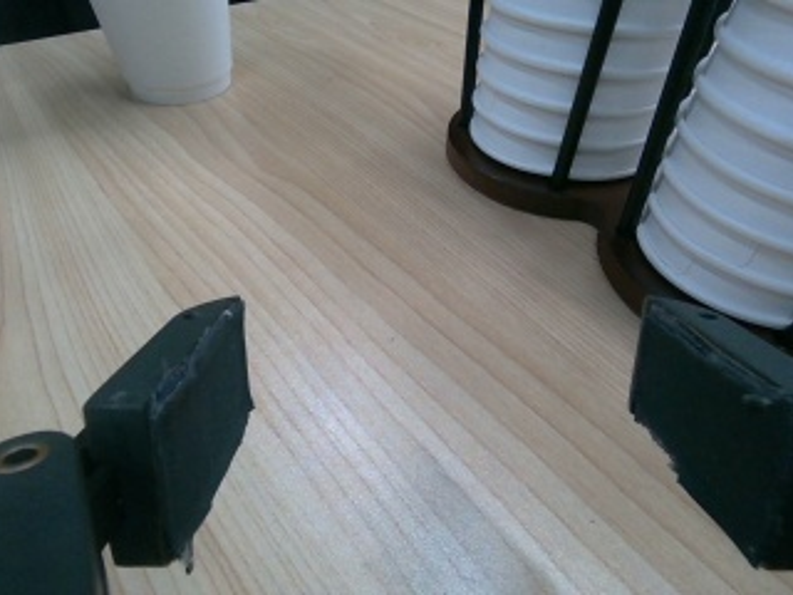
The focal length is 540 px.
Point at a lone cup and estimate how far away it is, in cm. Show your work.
Position in the image: (172, 48)
Edges: (115, 53), (231, 53)
Size in pixels = 231 - 115 = 116 px
Actual size ≈ 6.1 cm
Distance = focal length * actual size / size in pixels = 540 * 6.1 / 116 = 28.4 cm
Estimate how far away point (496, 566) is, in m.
0.13
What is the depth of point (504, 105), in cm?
22.4
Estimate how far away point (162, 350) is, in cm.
7.6
